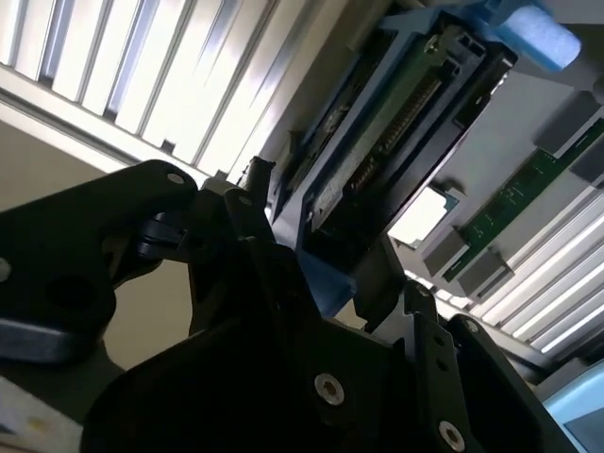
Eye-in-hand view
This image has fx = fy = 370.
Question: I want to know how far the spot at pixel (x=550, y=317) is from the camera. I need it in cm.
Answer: 33 cm

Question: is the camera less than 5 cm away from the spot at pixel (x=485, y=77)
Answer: Nope

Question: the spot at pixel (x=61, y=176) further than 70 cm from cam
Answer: Nope

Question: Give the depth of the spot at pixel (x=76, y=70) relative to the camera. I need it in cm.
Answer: 23 cm

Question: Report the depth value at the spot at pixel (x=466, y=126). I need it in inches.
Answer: 4 in

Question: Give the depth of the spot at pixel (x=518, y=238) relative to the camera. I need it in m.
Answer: 0.28 m

